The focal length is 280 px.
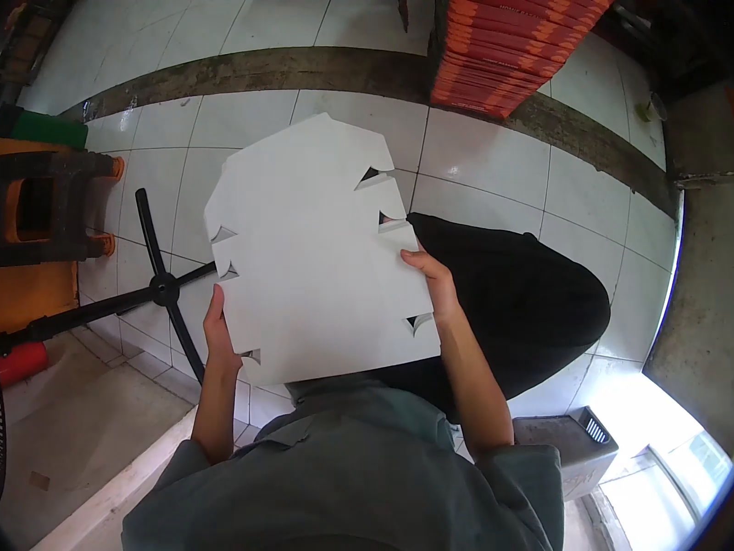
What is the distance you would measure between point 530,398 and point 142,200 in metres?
1.20

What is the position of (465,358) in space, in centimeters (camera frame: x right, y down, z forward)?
(13.0, 10.8, 34.2)

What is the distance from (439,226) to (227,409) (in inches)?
18.69

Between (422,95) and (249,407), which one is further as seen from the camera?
(249,407)

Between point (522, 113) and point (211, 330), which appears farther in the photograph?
point (522, 113)

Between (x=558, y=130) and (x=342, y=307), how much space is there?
0.63m

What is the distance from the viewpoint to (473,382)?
33.4 cm

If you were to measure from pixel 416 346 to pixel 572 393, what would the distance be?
611mm

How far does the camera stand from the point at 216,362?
0.34 m

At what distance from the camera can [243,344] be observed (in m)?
0.38

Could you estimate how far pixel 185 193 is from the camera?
23.19 inches

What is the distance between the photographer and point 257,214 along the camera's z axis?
1.159ft

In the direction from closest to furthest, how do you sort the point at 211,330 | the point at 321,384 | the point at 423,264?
the point at 423,264
the point at 211,330
the point at 321,384

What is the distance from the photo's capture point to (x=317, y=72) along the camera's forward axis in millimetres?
521

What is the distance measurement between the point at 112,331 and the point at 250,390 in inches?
24.38

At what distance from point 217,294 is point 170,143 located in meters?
0.56

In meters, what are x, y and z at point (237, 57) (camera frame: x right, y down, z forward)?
(-0.335, -0.586, 0.524)

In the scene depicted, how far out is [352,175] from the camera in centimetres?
32.7

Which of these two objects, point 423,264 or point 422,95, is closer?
point 423,264

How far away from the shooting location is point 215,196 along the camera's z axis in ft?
1.18

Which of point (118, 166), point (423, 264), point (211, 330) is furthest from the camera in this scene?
point (118, 166)

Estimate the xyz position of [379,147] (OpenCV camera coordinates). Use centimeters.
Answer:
(1.7, -15.5, 31.8)

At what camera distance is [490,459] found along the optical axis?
0.27 m
